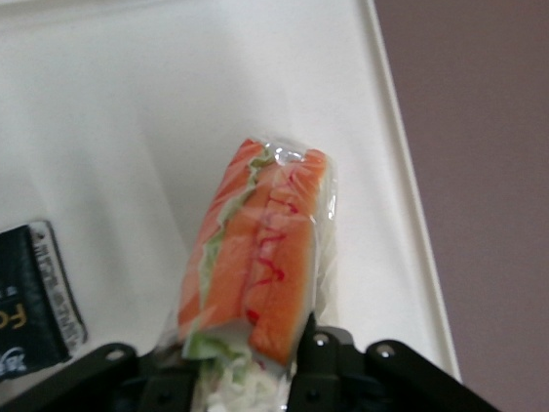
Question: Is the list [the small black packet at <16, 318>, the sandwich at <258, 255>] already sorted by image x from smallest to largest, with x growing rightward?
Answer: yes

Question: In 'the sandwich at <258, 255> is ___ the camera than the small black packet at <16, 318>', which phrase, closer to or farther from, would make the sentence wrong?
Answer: farther from

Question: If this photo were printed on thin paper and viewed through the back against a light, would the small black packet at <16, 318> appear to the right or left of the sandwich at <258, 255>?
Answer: right

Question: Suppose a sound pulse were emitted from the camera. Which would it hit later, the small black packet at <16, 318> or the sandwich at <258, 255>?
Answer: the small black packet

